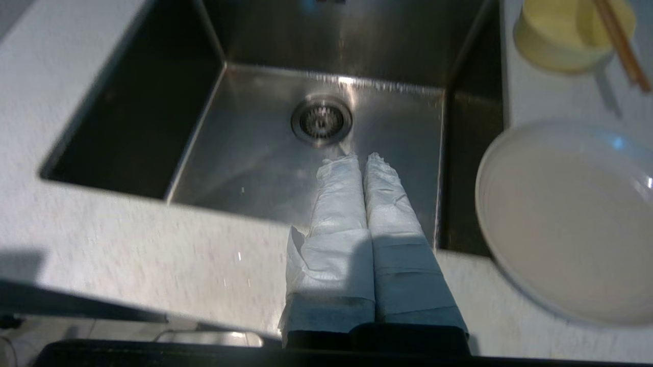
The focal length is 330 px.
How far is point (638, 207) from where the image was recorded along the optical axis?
293mm

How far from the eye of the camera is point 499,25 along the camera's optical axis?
1.439 ft

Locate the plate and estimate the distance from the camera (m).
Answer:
[572,219], 0.302 m

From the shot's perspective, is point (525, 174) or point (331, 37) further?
point (331, 37)

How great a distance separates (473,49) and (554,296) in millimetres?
419

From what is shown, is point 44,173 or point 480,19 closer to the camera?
point 44,173

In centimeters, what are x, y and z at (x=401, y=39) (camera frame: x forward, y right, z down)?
(56.9, 12.9, -25.3)

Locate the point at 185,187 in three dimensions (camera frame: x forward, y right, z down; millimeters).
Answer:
(581, -253, 6)

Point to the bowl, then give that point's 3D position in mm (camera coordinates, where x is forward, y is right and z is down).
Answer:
(561, 35), at (384, 277, -177)

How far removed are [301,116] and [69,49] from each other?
0.362 meters

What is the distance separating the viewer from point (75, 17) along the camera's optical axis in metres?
0.450

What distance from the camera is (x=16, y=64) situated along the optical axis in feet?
1.341

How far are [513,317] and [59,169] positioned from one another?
48.9 cm

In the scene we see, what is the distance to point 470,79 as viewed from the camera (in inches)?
20.53

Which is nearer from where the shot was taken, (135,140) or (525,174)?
(525,174)

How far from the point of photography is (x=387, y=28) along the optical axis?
0.558 meters

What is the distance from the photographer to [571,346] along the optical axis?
0.853ft

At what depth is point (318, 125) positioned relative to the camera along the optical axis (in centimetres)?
62.9

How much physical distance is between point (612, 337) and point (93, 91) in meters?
0.591
